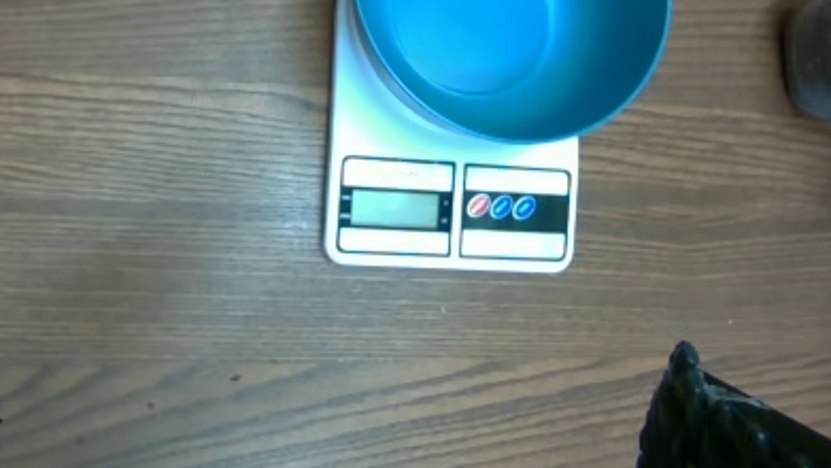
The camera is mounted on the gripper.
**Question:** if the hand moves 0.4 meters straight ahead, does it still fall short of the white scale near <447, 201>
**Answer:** no

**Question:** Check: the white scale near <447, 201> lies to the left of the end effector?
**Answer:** no

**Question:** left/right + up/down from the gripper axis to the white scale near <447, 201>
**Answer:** right: 0.069 meters; down: 0.132 meters

